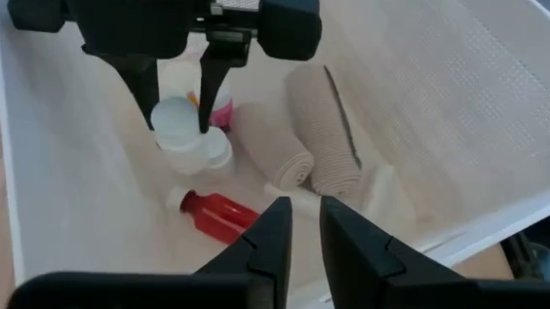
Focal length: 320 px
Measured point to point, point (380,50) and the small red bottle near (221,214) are 0.246 metres apart.
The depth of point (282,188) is 0.349 metres.
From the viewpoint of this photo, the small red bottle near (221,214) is 0.324 metres away.
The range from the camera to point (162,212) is 0.344 metres.
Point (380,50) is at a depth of 0.347 metres.
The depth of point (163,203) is 0.348 metres.
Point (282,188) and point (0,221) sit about 0.315 metres from each other.
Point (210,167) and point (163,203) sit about 0.072 metres from each other.
